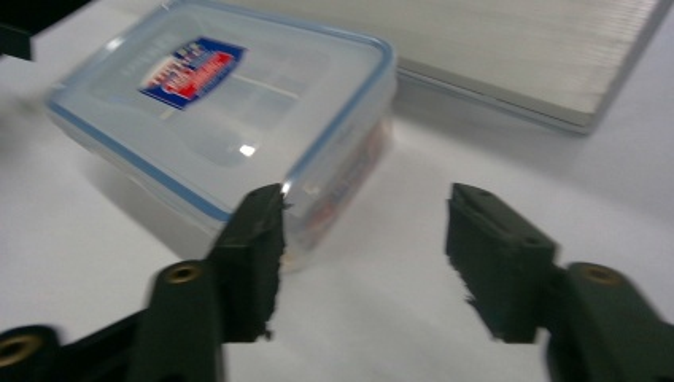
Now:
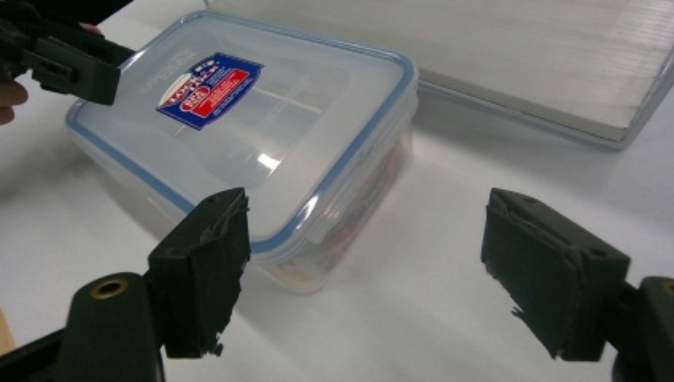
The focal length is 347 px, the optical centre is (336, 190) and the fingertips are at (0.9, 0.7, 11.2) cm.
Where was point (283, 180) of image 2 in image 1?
[265, 156]
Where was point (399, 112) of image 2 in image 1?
[378, 94]
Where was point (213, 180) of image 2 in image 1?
[197, 159]
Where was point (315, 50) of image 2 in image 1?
[297, 35]
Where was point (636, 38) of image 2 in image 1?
[603, 31]
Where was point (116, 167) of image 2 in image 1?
[99, 148]
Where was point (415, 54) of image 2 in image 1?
[397, 44]
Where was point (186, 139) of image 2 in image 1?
[169, 119]
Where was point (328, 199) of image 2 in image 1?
[307, 175]
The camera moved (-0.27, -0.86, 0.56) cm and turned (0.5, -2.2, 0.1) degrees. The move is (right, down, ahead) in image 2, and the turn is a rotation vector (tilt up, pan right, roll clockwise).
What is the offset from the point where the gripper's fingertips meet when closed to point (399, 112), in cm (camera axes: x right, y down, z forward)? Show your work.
In image 1: (378, 94)
Lens distortion: small
Without the rotation = (378, 94) rotated by (-0.5, 2.2, -0.1) degrees = (391, 97)
Shift in y = 97 - 112 = -15 px
Pixels from centre = 97 - 190 = -93 px
Depth = (focal length * move down - pixels from centre * move ahead) / shift = (347 * (-0.86) - (-93) * 0.56) / (-15) = (-298.42 - (-52.08)) / (-15) = -246.34 / (-15) = 16.4 cm
Right of the camera = (x - centre x) * depth / focal length = (399 - 336) * 16.4 / 347 = 3.0 cm
Down from the camera = (y - centre y) * depth / focal length = (112 - 190) * 16.4 / 347 = -3.7 cm
From the fingertips = (right, down, depth) - fingertips = (3.0, -3.7, 16.4) - (0.9, 0.7, 11.2) = (2.1, -4.4, 5.2) cm
Would closing now pinch that exact spot? no
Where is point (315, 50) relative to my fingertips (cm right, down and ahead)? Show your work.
In image 1: (297, 35)
Lens distortion: small
Without the rotation = (297, 35) rotated by (-0.5, 2.2, -0.1) degrees = (310, 39)
Shift in y = 39 - 50 = -11 px
Pixels from centre = 39 - 190 = -151 px
Depth = (focal length * move down - pixels from centre * move ahead) / shift = (347 * (-0.86) - (-151) * 0.56) / (-11) = (-298.42 - (-84.56)) / (-11) = -213.86 / (-11) = 19.4 cm
Right of the camera = (x - centre x) * depth / focal length = (315 - 336) * 19.4 / 347 = -1.2 cm
Down from the camera = (y - centre y) * depth / focal length = (50 - 190) * 19.4 / 347 = -7.8 cm
From the fingertips = (right, down, depth) - fingertips = (-1.2, -7.8, 19.4) - (0.9, 0.7, 11.2) = (-2.1, -8.5, 8.2) cm
Would closing now pinch that exact spot? no
